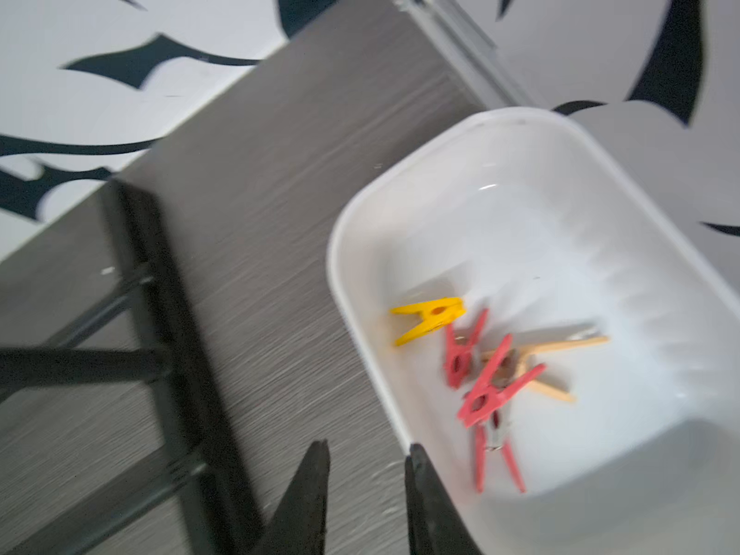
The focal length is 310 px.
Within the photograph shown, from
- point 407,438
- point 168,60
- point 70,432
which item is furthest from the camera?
point 168,60

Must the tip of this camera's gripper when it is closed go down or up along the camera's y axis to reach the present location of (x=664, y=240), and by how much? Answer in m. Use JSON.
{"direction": "up", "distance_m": 0.068}

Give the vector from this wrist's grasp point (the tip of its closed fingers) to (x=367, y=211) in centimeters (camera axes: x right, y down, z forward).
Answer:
(-0.4, -9.0, 10.3)

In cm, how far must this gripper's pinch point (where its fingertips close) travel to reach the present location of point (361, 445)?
14.2

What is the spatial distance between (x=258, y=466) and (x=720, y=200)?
34.5cm

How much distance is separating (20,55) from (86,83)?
1.68 inches

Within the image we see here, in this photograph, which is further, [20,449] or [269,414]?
[20,449]

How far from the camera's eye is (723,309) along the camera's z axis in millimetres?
136

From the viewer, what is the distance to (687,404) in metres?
0.17

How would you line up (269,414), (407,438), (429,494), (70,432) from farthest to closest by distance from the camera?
(70,432)
(269,414)
(407,438)
(429,494)

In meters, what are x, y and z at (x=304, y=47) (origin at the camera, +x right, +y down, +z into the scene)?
(-0.069, -0.226, 0.331)

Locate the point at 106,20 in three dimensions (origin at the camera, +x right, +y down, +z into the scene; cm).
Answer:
(-23.3, -21.3, 28.1)

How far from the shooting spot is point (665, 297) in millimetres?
159

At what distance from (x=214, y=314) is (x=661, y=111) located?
352 millimetres

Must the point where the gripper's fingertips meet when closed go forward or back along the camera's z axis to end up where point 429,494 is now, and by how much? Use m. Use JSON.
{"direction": "back", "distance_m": 0.024}

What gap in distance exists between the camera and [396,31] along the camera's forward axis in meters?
0.30

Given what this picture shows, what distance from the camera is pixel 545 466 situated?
189 mm

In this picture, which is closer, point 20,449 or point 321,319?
point 321,319

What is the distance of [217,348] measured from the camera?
27.0cm

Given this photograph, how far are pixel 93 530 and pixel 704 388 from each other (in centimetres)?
41.9

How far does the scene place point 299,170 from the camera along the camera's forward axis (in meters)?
0.29

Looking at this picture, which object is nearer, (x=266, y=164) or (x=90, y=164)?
(x=266, y=164)

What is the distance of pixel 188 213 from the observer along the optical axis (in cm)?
31.9

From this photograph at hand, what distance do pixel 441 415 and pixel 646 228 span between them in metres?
0.15

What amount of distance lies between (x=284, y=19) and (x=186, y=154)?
0.569ft

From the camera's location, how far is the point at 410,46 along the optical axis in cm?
29.4

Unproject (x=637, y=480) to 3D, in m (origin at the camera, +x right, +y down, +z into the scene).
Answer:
(0.152, 0.108, 0.173)
